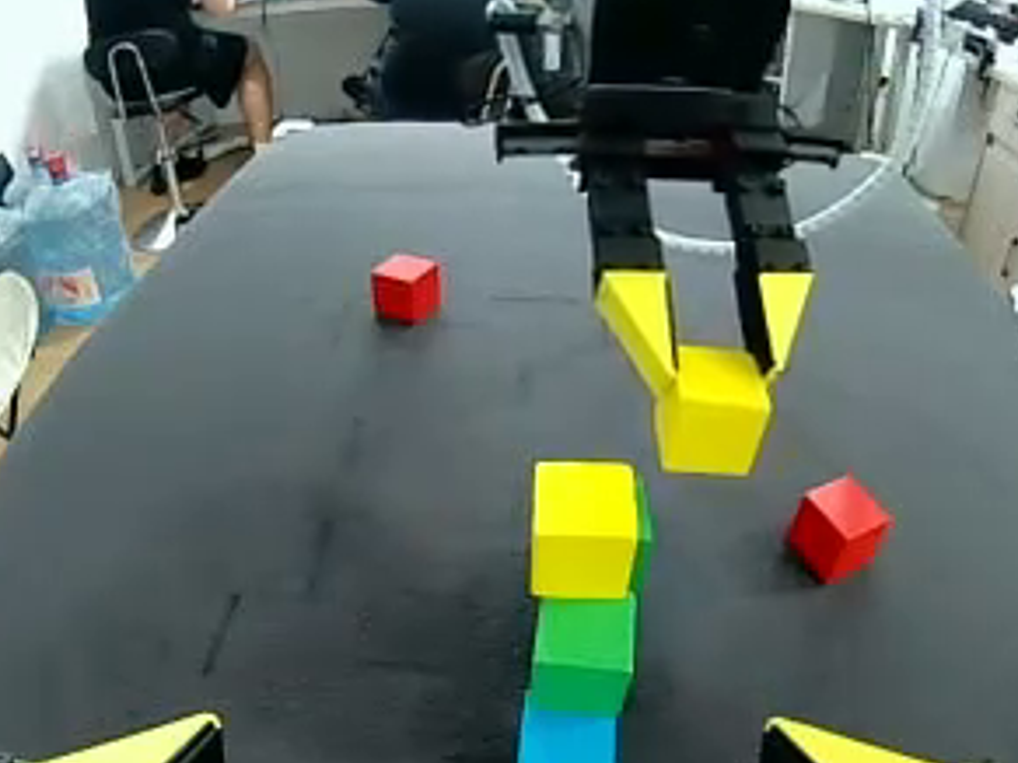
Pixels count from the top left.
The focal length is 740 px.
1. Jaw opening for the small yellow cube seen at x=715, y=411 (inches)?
1.4
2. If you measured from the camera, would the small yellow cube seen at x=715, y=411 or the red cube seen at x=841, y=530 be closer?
small yellow cube
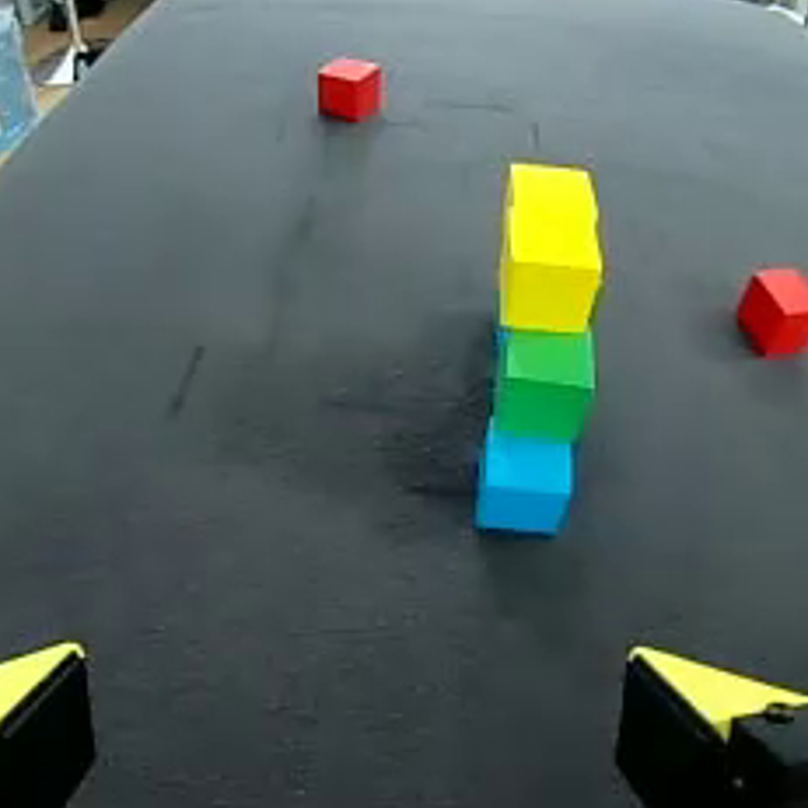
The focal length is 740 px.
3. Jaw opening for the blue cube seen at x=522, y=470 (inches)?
1.2
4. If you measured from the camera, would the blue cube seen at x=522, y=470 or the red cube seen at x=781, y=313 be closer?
blue cube
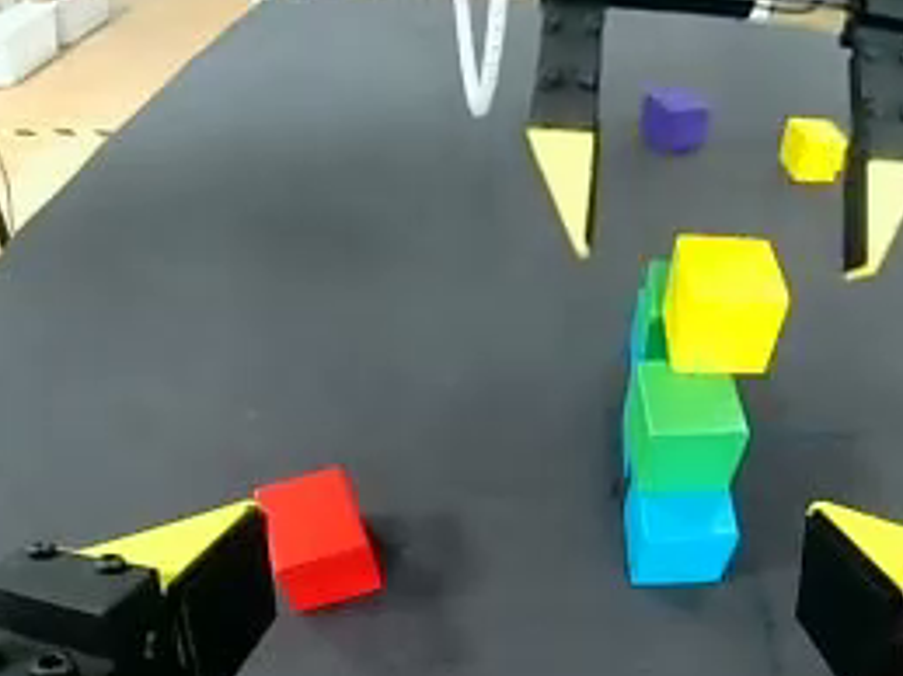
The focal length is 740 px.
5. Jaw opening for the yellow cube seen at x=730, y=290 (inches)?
1.3
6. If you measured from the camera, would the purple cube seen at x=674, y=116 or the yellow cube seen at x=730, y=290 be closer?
yellow cube
